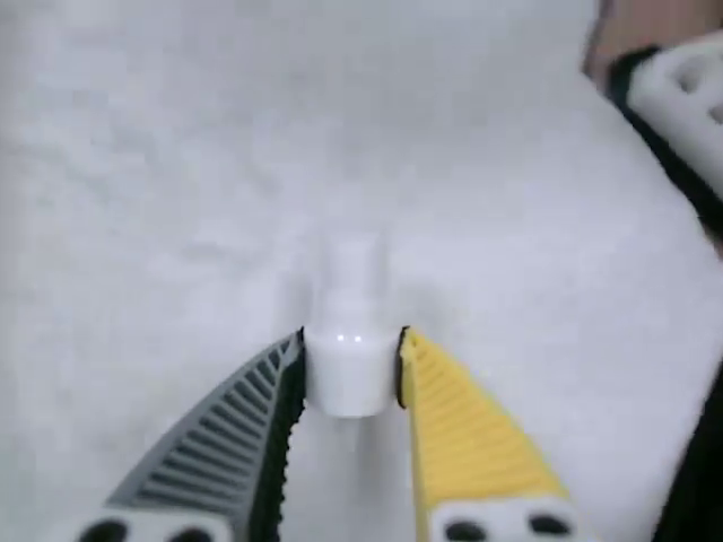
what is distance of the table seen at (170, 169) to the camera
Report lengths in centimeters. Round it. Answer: Estimated at 15 centimeters.
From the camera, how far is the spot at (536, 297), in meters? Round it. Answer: Looks like 0.14 meters.
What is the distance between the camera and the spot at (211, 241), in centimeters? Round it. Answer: 15 centimeters.
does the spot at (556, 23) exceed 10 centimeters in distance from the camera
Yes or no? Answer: Yes.
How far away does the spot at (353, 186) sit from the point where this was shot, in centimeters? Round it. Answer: Approximately 15 centimeters.
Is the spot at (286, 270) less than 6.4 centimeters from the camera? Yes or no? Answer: No.
